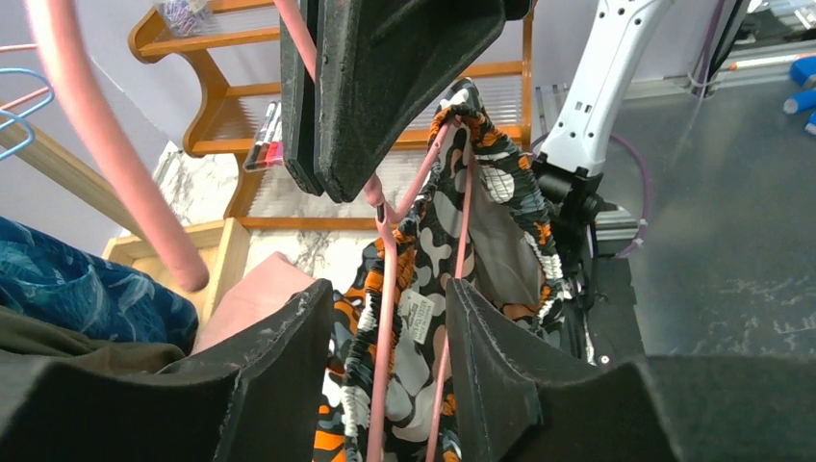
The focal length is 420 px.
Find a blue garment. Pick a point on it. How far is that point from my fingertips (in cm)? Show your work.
Where the fingertips would meet: pixel (391, 288), depth: about 14.9 cm
Blue garment: pixel (66, 288), depth: about 33.7 cm
Ahead = object depth - fingertip depth = 33.7 - 14.9 = 18.8 cm
Right of the fingertips: about -27.5 cm
Down from the fingertips: about 2.4 cm
Straight-line distance = sqrt(ahead^2 + right^2 + down^2) = sqrt(18.8^2 + (-27.5)^2 + 2.4^2) = 33.4 cm
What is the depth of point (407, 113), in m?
0.110
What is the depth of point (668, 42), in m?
0.652
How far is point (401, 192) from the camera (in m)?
0.685
